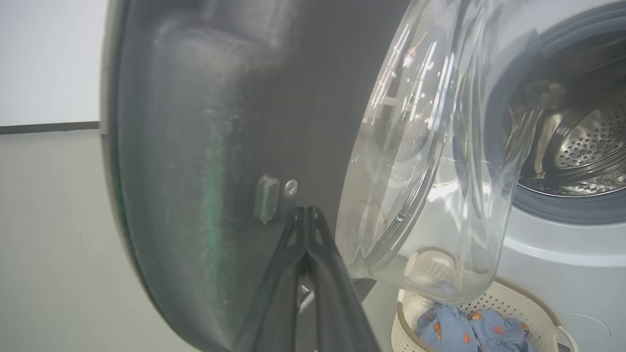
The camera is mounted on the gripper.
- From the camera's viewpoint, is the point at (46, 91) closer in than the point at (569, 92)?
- No.
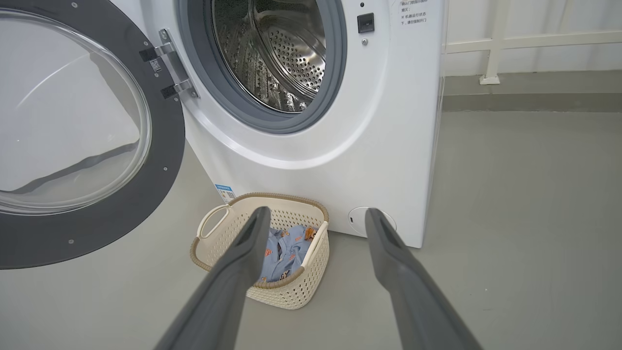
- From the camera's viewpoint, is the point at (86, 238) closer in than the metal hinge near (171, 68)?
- Yes.
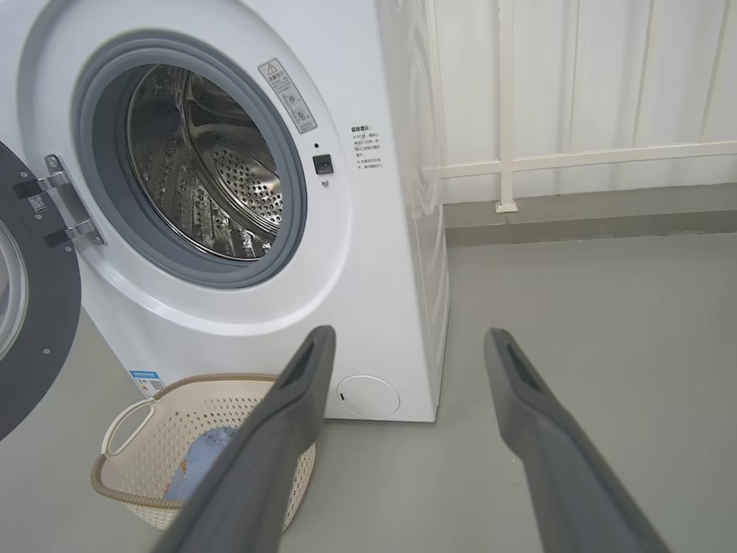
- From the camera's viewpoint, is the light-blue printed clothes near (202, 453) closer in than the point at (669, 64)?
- Yes.
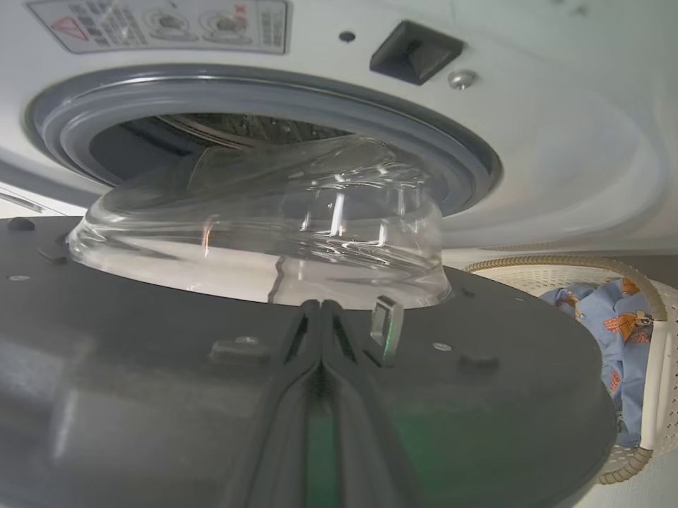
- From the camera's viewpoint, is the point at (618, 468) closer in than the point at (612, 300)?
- Yes.
